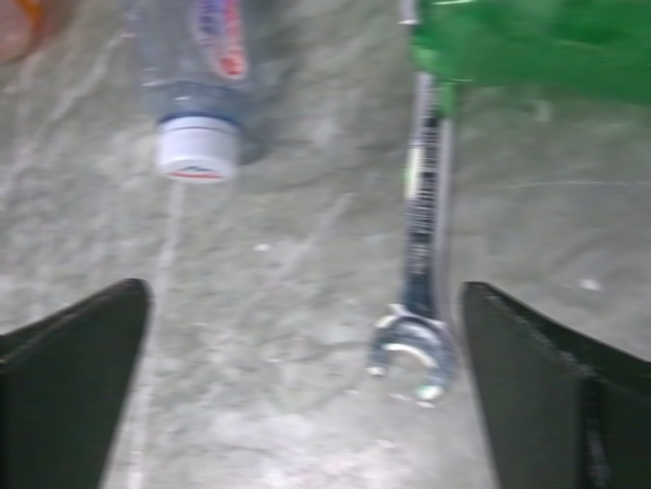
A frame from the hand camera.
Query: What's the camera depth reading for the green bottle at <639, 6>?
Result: Approx. 0.151 metres
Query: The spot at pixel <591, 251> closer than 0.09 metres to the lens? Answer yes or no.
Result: No
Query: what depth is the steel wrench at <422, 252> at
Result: Approx. 0.219 metres
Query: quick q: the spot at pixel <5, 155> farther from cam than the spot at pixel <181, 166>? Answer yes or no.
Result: Yes
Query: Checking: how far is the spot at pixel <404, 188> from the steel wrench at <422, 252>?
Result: Approx. 0.027 metres
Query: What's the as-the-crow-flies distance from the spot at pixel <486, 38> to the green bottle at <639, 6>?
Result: Approx. 0.042 metres
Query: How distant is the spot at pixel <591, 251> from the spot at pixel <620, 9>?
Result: Approx. 0.087 metres
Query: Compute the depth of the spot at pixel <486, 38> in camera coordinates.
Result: Approx. 0.162 metres
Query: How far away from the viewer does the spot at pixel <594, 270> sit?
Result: Approx. 0.202 metres
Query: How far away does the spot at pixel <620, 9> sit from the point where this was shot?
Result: Approx. 0.151 metres
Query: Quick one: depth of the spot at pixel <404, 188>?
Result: Approx. 0.224 metres
